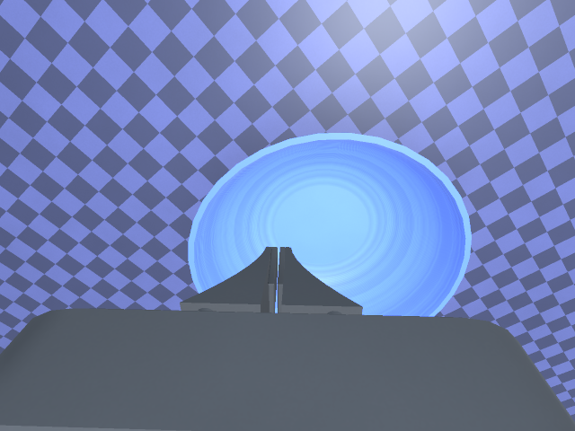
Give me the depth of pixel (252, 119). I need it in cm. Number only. 19.0
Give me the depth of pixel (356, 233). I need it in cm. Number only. 22.4
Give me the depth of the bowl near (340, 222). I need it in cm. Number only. 21.9
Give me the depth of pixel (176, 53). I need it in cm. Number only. 17.3
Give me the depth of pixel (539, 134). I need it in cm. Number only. 19.3
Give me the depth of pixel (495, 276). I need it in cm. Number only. 24.7
